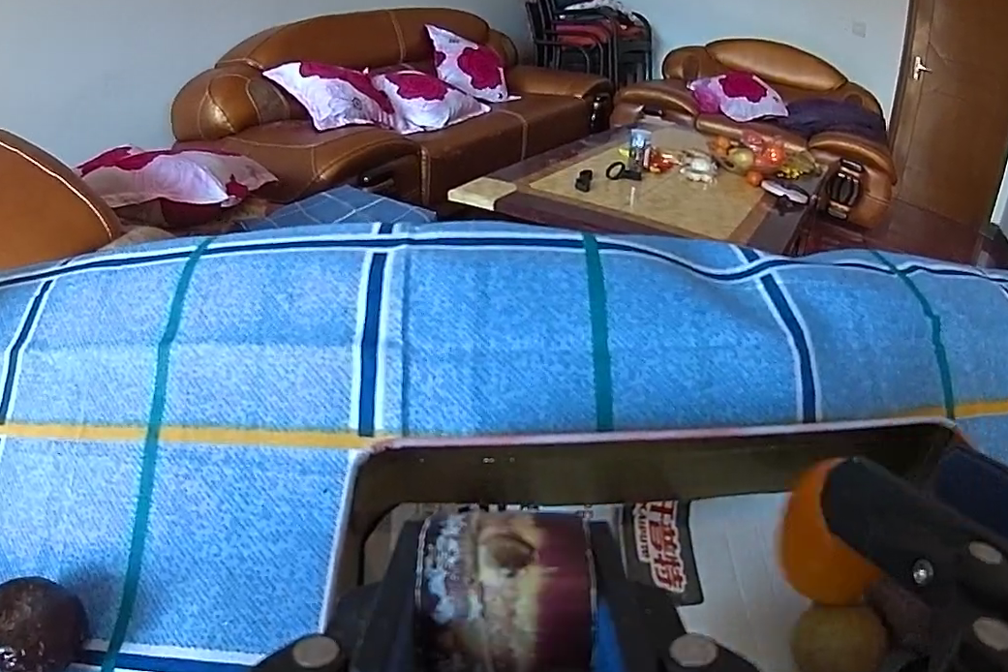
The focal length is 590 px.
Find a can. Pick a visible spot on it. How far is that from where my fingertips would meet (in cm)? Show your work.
Where the fingertips would meet: pixel (502, 544), depth ≈ 13.1 cm
Can: pixel (507, 600), depth ≈ 9.1 cm
Ahead = object depth − fingertip depth = 9.1 − 13.1 = -4.0 cm
Right of the fingertips ≈ 0.1 cm
Down from the fingertips ≈ -0.1 cm
Total distance = √(ahead² + right² + down²) = √((-4.0)² + 0.1² + (-0.1)²) = 4.0 cm
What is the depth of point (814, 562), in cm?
13.4
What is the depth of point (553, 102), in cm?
268.4
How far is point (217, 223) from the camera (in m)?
1.107
